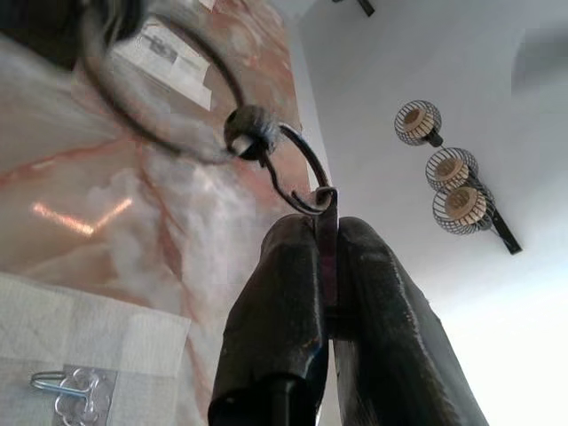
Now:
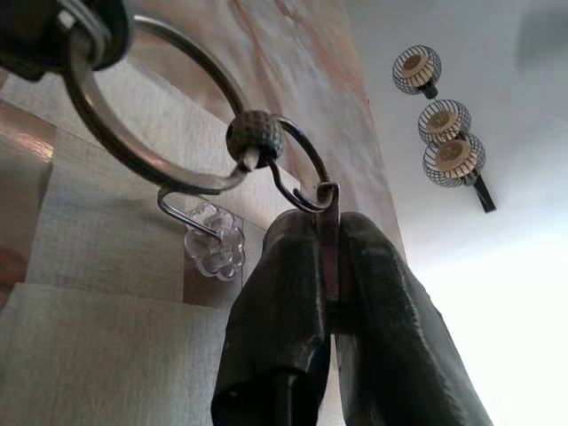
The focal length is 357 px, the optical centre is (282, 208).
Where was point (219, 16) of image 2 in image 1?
[119, 177]
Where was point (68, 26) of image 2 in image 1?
moved
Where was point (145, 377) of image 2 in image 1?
out of view
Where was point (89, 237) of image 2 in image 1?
out of view
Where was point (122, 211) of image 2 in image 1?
out of view
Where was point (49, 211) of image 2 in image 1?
out of view
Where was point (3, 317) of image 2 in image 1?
out of view
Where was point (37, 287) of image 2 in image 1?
out of view
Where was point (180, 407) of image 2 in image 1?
out of view
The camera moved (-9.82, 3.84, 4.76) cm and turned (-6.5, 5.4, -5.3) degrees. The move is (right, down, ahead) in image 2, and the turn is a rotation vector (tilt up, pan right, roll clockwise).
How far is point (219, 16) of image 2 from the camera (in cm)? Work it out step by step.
Same point in image 1: (119, 177)
Lens distortion: small
Without the rotation = (119, 177) rotated by (6.5, -5.4, 5.3) degrees = (79, 115)
Disparity in x = 79 - 219 = -140 px
Pixels from centre = 79 - 282 = -203 px
Depth = (focal length * move right - pixels from centre * move ahead) / disparity = (357 * (-9.82) - (-203) * 4.76) / (-140) = (-3505.74 - (-966.28)) / (-140) = -2539.46 / (-140) = 18.1 cm
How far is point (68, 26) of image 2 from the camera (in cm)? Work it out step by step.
Same point in image 1: it moved, so can't triangulate
Depth by eye ≈ 6.5 cm
